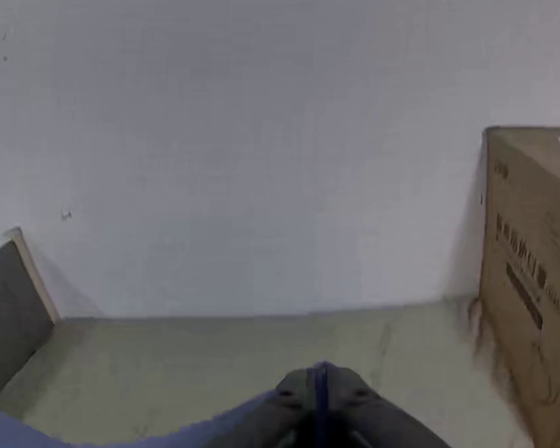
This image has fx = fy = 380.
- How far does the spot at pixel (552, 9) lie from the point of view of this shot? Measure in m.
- 0.658 metres
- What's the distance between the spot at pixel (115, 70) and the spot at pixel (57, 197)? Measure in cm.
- 44.5 centimetres
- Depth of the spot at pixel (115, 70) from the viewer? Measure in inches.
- 34.5 inches
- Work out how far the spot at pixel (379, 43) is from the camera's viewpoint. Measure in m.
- 0.777 metres
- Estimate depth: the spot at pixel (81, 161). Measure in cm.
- 99.5 centimetres
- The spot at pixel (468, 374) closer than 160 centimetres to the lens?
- Yes
